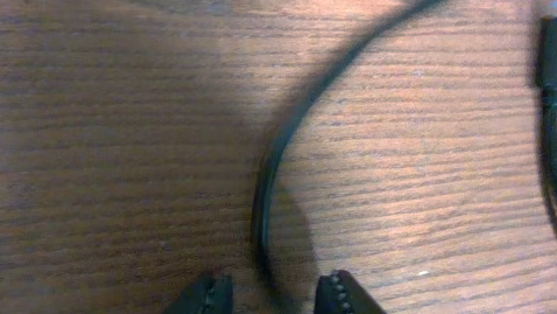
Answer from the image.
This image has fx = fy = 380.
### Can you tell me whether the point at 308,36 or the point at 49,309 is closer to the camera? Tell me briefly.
The point at 49,309 is in front.

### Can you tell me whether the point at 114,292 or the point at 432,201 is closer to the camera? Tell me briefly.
The point at 114,292 is in front.

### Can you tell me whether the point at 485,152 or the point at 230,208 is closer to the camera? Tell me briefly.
The point at 230,208 is in front.

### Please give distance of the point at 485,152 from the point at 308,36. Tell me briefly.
Just about 2.8 inches.

